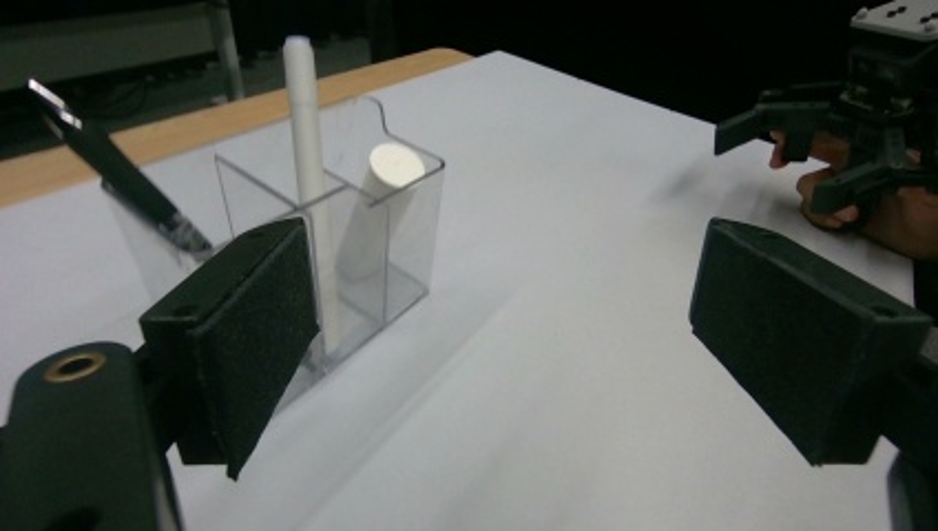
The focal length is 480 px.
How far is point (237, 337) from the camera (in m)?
0.073
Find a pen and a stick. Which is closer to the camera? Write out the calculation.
Pen: at (118, 167), depth ≈ 16.0 cm
Stick: at (308, 155), depth ≈ 21.5 cm
Depths: 16.0 < 21.5
Closer to the camera: pen
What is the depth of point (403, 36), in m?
1.384
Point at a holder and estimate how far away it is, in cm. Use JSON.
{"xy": [332, 242], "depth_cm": 19.1}
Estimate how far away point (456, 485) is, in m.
0.201
